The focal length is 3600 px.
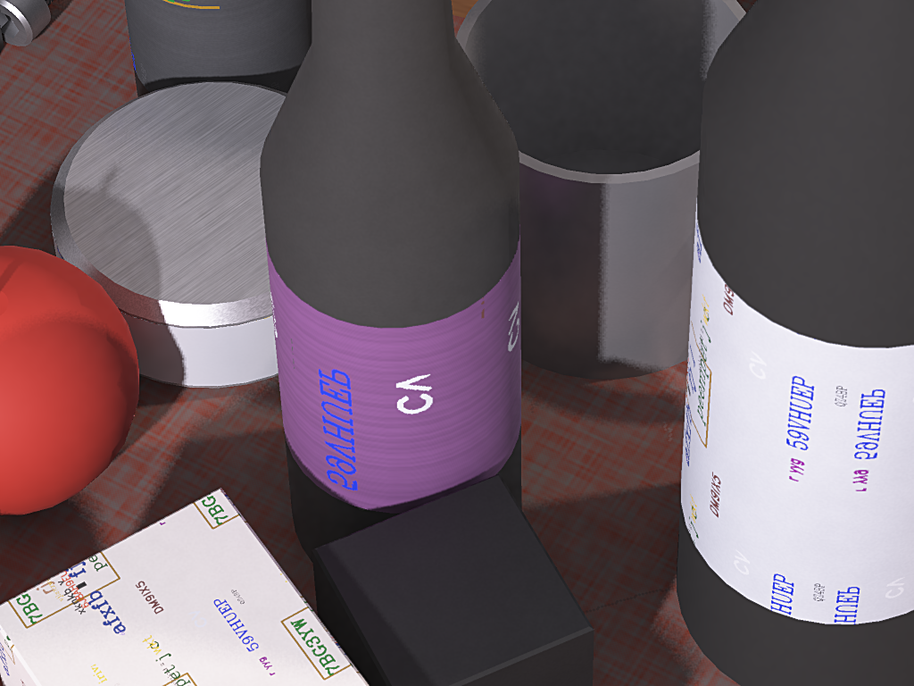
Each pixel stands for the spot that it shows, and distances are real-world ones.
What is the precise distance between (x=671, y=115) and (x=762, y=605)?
0.563 feet

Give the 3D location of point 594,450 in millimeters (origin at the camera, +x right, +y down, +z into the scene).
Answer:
(36, 28, 949)

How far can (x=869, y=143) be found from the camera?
740mm

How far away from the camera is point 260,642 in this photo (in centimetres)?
84.1

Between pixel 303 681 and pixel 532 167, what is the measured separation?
0.491 feet

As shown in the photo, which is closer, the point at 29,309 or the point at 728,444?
the point at 728,444

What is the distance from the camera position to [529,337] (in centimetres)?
95.8

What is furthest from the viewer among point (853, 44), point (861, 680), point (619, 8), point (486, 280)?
point (619, 8)

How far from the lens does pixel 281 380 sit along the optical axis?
34.70 inches

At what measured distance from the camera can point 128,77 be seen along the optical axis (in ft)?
3.383

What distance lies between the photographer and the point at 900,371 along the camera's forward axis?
0.787 m

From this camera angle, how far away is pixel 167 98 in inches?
38.56

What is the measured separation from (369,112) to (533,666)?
14.8 centimetres

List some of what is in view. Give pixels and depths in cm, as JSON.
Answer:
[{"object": "can", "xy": [178, 228], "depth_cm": 95.2}]

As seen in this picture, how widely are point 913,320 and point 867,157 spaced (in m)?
0.047

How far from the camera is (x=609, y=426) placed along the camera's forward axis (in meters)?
0.954

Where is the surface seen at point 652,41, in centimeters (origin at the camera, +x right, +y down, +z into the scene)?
(5.3, -8.1, 96.7)

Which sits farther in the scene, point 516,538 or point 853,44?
point 516,538
